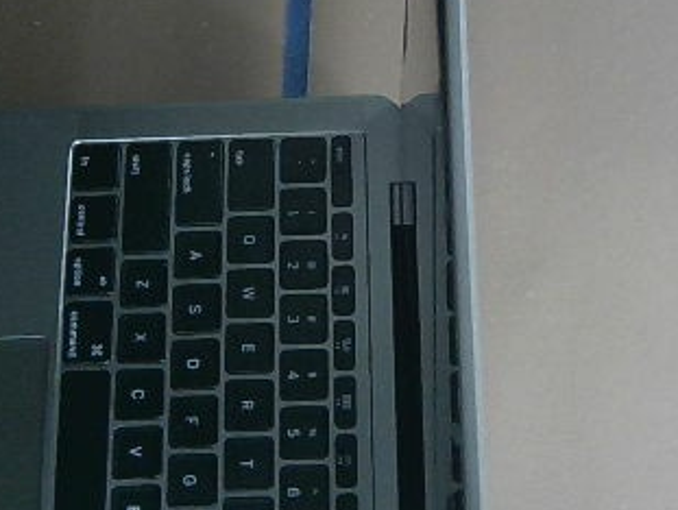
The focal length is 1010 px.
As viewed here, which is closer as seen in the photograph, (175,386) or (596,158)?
(175,386)

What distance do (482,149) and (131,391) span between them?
157mm

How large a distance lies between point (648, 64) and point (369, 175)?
124mm

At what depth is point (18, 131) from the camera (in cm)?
38.6

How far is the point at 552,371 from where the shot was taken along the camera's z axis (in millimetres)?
374

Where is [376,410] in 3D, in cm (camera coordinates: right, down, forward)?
(1.3, 5.4, 36.0)

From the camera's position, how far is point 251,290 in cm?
36.9

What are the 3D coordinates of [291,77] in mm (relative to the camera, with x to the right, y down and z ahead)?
(-19, -69, 394)

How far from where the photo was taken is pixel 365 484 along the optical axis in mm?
356

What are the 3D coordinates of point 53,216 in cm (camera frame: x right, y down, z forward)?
(-10.4, -1.4, 37.8)

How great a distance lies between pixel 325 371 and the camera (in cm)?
36.3

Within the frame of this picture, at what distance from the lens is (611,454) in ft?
1.210

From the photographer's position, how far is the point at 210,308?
14.49 inches

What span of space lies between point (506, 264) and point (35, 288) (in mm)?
172

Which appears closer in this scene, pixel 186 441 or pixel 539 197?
pixel 186 441

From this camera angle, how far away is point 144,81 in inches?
15.51

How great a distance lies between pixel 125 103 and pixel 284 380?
0.123m

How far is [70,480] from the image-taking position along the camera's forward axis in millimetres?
359

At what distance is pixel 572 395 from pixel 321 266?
0.339 feet

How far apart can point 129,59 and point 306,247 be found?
0.339 ft

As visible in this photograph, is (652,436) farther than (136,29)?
No
